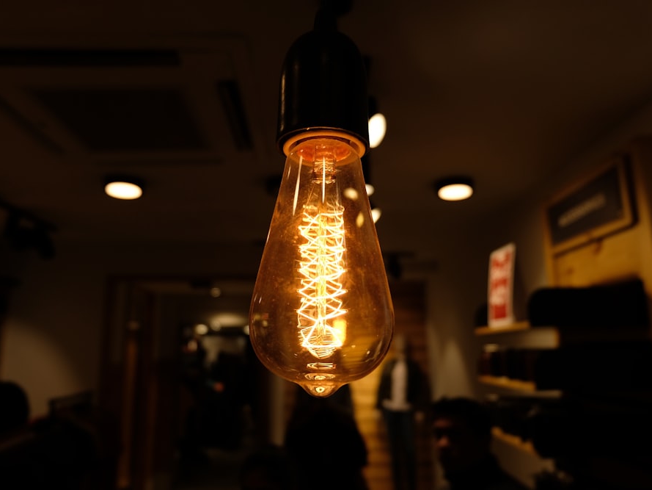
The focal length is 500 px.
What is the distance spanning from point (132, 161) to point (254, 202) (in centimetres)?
87

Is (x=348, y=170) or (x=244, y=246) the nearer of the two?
(x=348, y=170)

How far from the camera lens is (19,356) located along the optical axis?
4273 millimetres

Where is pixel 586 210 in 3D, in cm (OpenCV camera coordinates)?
(105, -14, 206)

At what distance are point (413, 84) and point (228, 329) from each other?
7231 millimetres

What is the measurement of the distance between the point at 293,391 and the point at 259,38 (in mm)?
4547

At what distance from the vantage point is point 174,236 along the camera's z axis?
409cm

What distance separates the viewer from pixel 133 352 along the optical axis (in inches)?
213

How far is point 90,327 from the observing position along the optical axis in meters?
4.28

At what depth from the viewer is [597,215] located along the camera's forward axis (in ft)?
6.51

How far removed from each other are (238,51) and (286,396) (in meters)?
4.58

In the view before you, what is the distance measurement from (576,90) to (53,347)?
4.31 meters

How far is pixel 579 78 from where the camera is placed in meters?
1.68

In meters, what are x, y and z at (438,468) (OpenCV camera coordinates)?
(1.06, 2.10, 4.76)

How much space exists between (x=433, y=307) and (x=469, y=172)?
2925mm

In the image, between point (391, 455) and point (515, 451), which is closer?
point (515, 451)

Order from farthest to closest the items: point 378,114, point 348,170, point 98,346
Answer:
point 98,346, point 378,114, point 348,170

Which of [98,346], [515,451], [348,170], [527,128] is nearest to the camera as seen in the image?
[348,170]

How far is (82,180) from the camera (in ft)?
8.59

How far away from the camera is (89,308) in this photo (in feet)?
14.2

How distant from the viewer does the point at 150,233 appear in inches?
155

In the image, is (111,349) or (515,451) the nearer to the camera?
(515,451)

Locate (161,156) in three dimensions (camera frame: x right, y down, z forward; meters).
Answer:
(-0.75, -0.40, 2.27)
